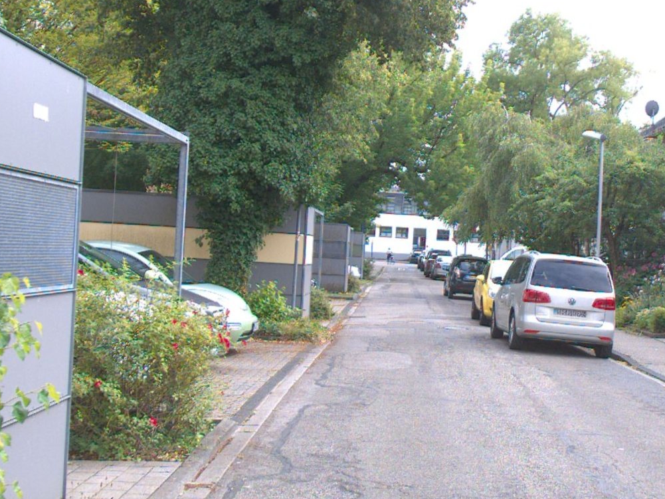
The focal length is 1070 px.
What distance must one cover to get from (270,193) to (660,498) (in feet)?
41.1

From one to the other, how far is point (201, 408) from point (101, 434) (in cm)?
78

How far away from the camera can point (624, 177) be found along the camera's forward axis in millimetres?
29424

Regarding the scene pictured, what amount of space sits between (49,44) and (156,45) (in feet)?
10.3

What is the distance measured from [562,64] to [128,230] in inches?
2402

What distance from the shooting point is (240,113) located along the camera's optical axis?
18.0 metres

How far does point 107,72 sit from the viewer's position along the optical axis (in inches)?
928

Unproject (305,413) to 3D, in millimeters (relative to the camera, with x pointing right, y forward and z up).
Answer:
(-253, 10313, -1497)

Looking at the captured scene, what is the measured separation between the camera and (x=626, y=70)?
77.3 metres

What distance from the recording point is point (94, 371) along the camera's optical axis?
7950mm

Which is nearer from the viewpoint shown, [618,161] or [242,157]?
[242,157]

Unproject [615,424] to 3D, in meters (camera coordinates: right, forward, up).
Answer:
(2.70, 10.08, -1.60)

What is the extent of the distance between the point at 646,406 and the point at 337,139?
24.5 meters

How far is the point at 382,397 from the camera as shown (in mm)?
11483

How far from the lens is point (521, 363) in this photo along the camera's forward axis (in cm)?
1579

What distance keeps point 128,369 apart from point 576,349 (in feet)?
42.5

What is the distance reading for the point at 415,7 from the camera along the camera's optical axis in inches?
720

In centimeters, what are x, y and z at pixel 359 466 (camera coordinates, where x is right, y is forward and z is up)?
(20, 781, -150)

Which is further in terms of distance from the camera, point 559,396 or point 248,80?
point 248,80

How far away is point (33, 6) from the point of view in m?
24.2

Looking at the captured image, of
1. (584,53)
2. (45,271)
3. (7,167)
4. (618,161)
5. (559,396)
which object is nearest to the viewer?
(7,167)

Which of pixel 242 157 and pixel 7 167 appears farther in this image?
pixel 242 157

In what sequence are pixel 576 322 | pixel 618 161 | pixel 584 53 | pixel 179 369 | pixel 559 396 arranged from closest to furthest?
pixel 179 369, pixel 559 396, pixel 576 322, pixel 618 161, pixel 584 53
